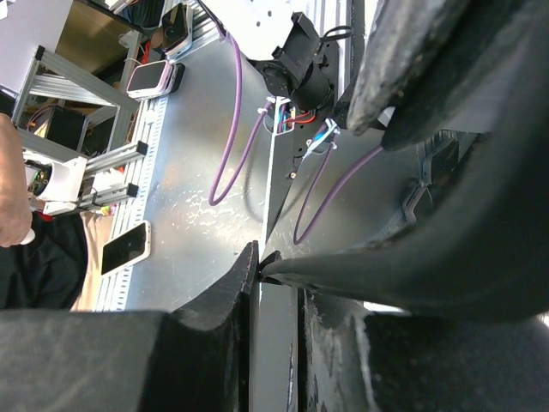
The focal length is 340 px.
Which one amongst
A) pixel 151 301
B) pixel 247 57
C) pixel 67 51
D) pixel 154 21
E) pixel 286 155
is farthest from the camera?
pixel 67 51

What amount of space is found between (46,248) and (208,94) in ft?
1.921

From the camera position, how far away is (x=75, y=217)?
96.5 centimetres

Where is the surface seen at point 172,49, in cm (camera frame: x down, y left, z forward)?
(-39.7, 26.0, 82.6)

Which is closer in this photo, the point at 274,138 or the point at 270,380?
the point at 270,380

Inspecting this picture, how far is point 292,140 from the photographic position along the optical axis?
53.6 centimetres

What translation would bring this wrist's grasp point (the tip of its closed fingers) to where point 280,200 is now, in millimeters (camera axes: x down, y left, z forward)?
(-33, -6, 366)

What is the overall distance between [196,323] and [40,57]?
2.398 metres

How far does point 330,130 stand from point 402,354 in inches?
18.33

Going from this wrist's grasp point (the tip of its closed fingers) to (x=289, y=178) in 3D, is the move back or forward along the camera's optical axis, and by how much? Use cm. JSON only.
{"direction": "forward", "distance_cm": 36.7}

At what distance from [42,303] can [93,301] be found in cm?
23.8

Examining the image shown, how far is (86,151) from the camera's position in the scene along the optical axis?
2.459 m

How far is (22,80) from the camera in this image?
5.971 ft

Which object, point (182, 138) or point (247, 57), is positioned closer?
point (247, 57)

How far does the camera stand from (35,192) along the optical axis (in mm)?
879

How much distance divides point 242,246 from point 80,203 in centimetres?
57.2

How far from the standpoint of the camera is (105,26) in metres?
2.698

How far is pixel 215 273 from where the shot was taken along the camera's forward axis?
1.805ft

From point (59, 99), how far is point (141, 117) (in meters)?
2.085

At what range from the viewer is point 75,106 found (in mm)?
2537

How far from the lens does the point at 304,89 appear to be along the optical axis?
0.477 metres

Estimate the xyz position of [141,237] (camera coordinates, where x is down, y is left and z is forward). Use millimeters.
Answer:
(57, 281, 687)

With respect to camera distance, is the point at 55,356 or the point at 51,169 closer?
the point at 55,356

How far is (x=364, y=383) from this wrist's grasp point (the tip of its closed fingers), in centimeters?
11.3

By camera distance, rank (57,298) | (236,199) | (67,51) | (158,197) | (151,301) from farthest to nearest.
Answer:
1. (67,51)
2. (57,298)
3. (158,197)
4. (151,301)
5. (236,199)

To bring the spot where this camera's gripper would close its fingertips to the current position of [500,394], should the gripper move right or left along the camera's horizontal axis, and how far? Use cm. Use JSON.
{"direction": "right", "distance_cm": 2.1}

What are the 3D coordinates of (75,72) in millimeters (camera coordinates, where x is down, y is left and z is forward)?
(-830, 1224, 2013)
